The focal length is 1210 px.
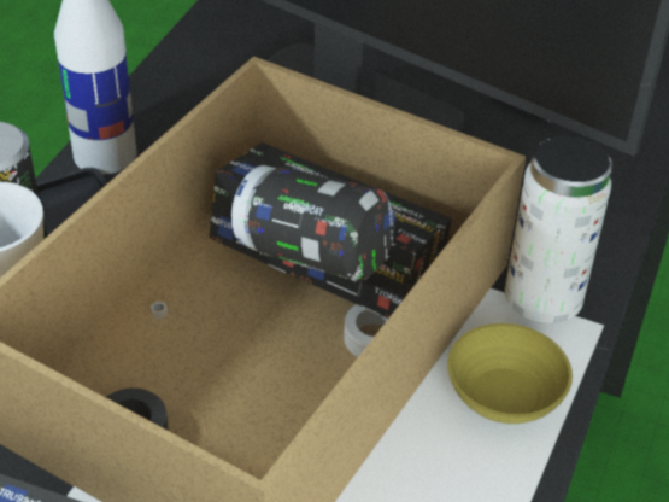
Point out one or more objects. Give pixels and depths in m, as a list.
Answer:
- bowl (509,373): 0.960 m
- jar (558,228): 0.927 m
- monitor (483,35): 1.018 m

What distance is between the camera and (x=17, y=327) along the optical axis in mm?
889

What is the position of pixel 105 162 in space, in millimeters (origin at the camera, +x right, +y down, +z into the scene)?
(-213, -83, 1121)

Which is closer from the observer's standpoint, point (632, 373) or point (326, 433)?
point (326, 433)

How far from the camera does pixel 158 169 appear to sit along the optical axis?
982 mm

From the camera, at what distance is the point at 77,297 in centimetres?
94.7

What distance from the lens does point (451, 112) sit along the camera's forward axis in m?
1.195

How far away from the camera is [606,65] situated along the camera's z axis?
0.962 m

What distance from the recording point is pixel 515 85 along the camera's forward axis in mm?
1028

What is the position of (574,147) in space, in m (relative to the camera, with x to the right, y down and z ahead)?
(0.182, -0.078, 0.930)

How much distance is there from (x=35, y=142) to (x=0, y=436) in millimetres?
1549

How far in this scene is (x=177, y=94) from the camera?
122.4 centimetres

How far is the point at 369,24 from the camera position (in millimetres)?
1089

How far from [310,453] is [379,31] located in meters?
0.450

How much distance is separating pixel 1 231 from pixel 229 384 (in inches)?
8.86

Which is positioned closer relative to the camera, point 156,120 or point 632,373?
point 156,120

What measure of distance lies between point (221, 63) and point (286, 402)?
1.519ft

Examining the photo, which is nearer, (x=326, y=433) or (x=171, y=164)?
(x=326, y=433)
